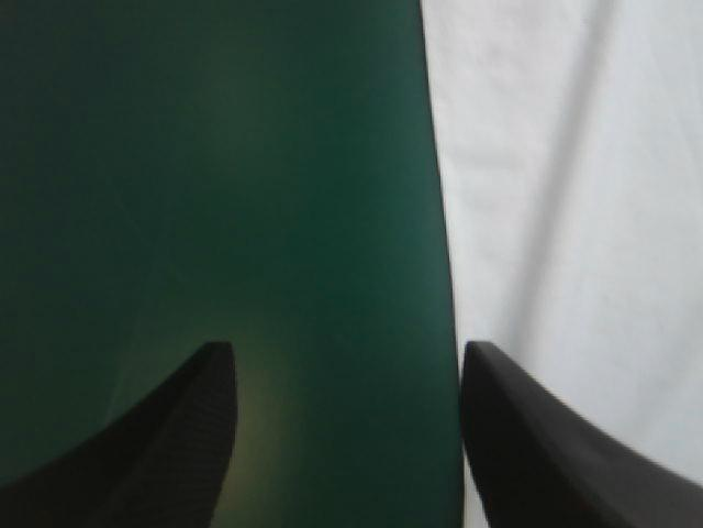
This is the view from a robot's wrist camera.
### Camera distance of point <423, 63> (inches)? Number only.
11.3

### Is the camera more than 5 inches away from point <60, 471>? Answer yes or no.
no

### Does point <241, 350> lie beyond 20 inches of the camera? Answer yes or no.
no

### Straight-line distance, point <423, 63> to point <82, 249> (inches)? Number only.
7.6

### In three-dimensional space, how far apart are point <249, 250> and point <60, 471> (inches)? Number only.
7.6

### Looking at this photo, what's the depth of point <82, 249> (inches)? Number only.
10.1

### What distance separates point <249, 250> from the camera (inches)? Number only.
10.3

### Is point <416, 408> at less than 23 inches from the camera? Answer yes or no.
yes

